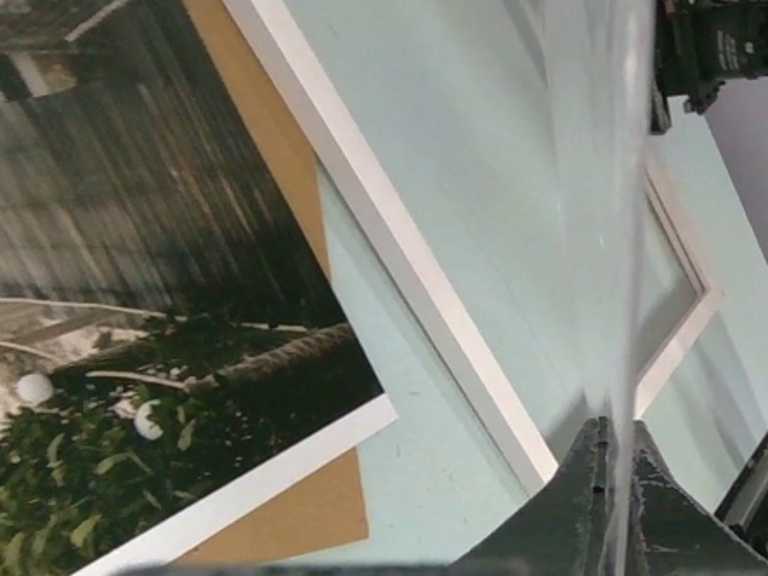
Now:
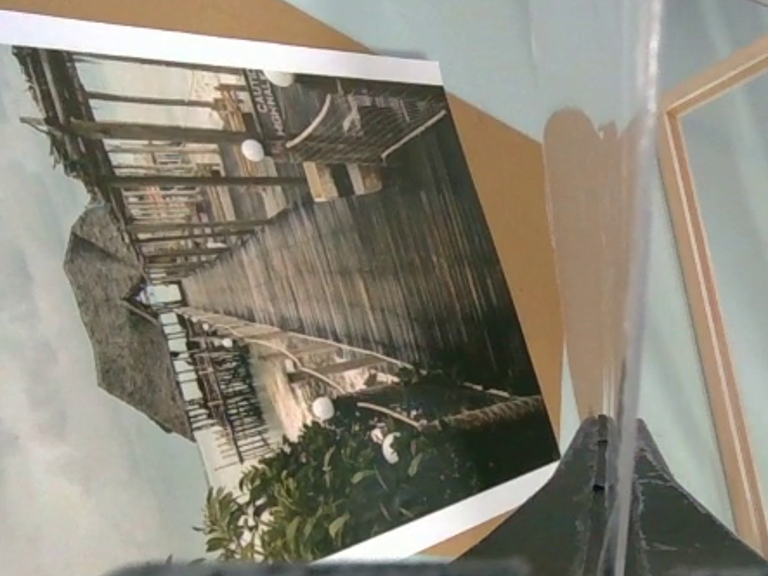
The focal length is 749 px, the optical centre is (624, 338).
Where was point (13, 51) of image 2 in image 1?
out of view
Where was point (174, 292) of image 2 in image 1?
out of view
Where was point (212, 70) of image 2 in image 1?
out of view
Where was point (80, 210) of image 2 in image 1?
out of view
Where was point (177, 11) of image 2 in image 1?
out of view
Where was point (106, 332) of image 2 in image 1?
out of view
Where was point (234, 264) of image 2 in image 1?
out of view
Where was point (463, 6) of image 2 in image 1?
out of view
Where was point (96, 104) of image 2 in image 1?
out of view
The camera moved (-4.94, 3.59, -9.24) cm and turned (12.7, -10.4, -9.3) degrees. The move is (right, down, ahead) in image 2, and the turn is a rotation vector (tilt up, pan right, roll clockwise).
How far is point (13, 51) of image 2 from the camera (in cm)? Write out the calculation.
Same point in image 1: out of view, so can't triangulate
Depth by eye ≈ 33.1 cm
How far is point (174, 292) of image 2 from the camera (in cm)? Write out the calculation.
Same point in image 1: out of view, so can't triangulate
Depth by eye ≈ 35.3 cm
